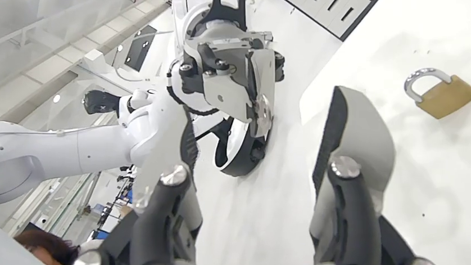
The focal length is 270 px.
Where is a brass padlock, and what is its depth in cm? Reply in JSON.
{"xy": [442, 95], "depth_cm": 25.3}
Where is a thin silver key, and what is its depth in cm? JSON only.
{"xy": [264, 112], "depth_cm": 17.6}
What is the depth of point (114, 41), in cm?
552.3
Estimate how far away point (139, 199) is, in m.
0.08
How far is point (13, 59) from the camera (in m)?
4.08
